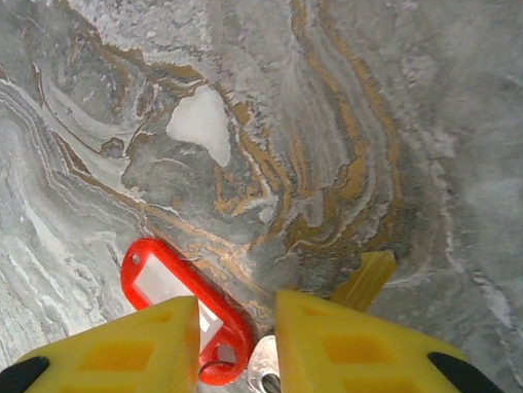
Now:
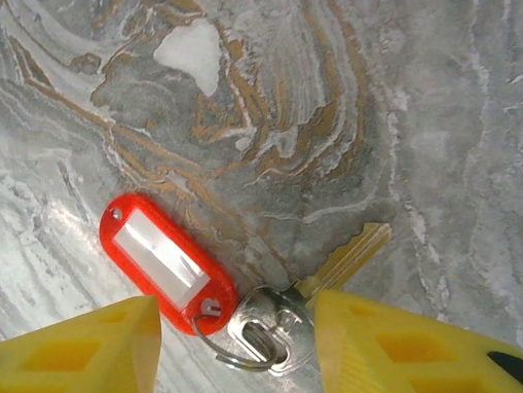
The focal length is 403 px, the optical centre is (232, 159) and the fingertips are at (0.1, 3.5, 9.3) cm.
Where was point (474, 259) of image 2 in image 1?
out of view
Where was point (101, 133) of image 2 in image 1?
[135, 214]
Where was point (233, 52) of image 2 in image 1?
[240, 116]
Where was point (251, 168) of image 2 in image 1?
[279, 241]
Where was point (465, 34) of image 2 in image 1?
out of view
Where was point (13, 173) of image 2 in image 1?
[75, 256]
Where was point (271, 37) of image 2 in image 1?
[276, 93]
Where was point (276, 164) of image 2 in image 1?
[306, 235]
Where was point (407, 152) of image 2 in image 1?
[465, 210]
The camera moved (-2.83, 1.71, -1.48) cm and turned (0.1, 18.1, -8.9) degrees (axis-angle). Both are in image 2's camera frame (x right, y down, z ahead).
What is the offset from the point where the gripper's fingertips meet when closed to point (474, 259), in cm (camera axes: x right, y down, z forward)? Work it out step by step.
In image 1: out of view, so can't triangulate
Depth by eye ≈ 10.2 cm
Right of the camera = (x - centre x) · depth / focal length = (474 - 232) · 10.2 / 403 = 6.1 cm
Down from the camera = (y - centre y) · depth / focal length = (259 - 159) · 10.2 / 403 = 2.5 cm
From the fingertips = (right, down, depth) - fingertips = (6.1, 2.5, 10.2) - (0.1, 3.5, 9.3) = (6.0, -1.0, 0.9) cm
Between the fingers? no
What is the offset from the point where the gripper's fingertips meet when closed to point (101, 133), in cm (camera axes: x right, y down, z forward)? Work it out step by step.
In image 1: (135, 214)
Lens distortion: small
Without the rotation = (135, 214) rotated by (-0.1, -18.1, 8.9) degrees = (-25, 194)
Parallax in x = -25 - 101 = -126 px
Pixels from centre = -25 - 232 = -257 px
Depth = (focal length · move right - pixels from centre · move ahead) / parallax = (403 · (-2.83) - (-257) · (-1.48)) / (-126) = (-1140.49 - 380.36) / (-126) = -1520.85 / (-126) = 12.1 cm
Right of the camera = (x - centre x) · depth / focal length = (101 - 232) · 12.1 / 403 = -3.9 cm
Down from the camera = (y - centre y) · depth / focal length = (133 - 159) · 12.1 / 403 = -0.8 cm
From the fingertips = (right, down, depth) - fingertips = (-3.9, -0.8, 12.1) - (0.1, 3.5, 9.3) = (-4.0, -4.3, 2.8) cm
Between the fingers? no
